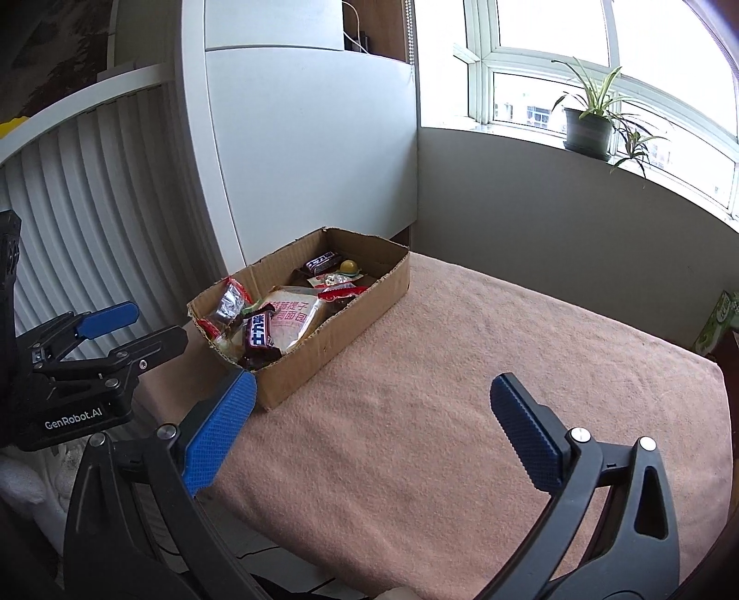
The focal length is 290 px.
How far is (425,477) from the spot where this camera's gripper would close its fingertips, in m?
0.165

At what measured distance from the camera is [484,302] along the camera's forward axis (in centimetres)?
39.3

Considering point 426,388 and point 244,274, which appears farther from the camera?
point 244,274

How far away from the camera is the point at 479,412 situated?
26.3cm

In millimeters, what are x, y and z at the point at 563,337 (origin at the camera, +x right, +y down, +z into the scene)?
(270, 64, 327)

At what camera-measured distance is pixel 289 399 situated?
0.935ft

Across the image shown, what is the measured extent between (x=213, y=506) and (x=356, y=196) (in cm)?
63.9

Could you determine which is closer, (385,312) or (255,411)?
(255,411)

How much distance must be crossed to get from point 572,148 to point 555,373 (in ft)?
1.978

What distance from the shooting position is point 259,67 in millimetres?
317

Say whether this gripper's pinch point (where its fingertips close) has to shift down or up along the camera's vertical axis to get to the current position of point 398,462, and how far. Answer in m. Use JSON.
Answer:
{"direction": "down", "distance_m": 0.122}

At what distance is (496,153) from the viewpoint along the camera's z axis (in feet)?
2.102

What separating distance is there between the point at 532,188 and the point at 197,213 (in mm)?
757

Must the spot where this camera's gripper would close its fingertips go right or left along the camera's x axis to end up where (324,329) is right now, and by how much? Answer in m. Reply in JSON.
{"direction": "left", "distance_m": 0.045}

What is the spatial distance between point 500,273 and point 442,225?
0.242 metres

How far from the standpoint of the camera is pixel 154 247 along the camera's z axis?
0.405 metres

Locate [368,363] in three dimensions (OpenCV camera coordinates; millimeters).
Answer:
(-1, 83, 324)

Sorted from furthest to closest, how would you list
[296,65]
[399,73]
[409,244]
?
[409,244] → [399,73] → [296,65]

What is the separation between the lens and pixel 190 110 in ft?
0.870

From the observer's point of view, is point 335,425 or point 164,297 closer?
point 335,425

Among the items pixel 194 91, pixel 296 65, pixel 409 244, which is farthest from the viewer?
pixel 409 244

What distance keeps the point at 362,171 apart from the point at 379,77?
0.801ft

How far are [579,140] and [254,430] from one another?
866mm

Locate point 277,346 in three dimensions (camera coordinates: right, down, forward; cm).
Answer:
(-9.8, 5.8, 28.9)

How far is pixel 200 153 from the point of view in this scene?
0.310m

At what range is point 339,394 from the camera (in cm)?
29.1

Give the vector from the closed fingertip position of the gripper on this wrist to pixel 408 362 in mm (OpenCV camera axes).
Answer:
(44, 46, 194)
